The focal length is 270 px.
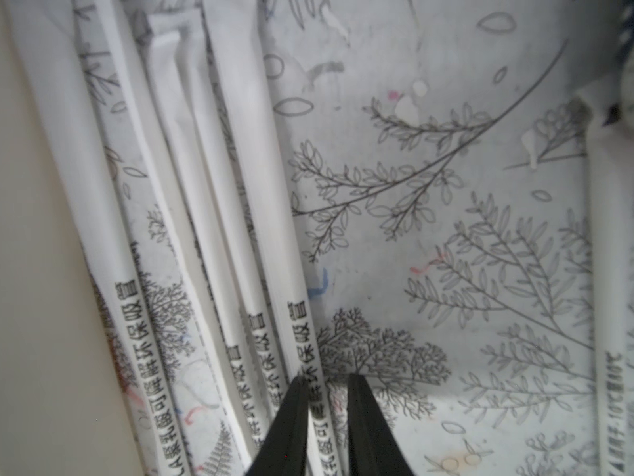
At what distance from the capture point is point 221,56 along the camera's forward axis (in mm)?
74

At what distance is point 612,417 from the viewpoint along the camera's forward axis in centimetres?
8.4

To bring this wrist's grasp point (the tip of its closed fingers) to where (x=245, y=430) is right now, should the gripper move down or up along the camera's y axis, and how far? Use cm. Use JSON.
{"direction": "down", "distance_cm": 2.1}

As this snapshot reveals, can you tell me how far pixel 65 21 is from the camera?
0.077 meters

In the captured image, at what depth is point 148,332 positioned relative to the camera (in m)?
0.100

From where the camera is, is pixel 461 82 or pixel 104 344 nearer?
pixel 461 82

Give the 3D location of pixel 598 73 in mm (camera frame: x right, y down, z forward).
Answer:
(71, -39, 64)

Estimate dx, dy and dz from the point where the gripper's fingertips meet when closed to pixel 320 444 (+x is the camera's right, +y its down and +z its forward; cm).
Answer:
(-0.3, 2.1, 0.5)

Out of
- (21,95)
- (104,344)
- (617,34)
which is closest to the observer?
(617,34)

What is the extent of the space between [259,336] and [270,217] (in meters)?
0.041

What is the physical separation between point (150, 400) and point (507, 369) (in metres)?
0.131

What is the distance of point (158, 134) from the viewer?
83 millimetres

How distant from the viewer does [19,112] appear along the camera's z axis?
0.081 metres

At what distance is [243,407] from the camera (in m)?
0.105

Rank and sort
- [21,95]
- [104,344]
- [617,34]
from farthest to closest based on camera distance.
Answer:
[104,344] > [21,95] > [617,34]

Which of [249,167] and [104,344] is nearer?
[249,167]

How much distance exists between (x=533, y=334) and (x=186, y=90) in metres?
0.129

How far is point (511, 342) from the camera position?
0.284ft

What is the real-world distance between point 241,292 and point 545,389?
110 mm

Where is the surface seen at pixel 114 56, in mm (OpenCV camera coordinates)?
(-57, -48, 78)

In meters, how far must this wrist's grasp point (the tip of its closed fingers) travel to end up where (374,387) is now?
0.017

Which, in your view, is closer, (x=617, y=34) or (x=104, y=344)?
(x=617, y=34)

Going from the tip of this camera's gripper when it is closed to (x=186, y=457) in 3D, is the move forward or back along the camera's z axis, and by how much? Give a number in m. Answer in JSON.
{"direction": "forward", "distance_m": 0.023}

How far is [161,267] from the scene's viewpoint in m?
0.095

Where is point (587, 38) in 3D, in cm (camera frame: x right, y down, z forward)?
(6.7, -4.6, 6.3)

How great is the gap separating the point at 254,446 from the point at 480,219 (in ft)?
0.377

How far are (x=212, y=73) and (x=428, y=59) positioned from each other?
0.059 m
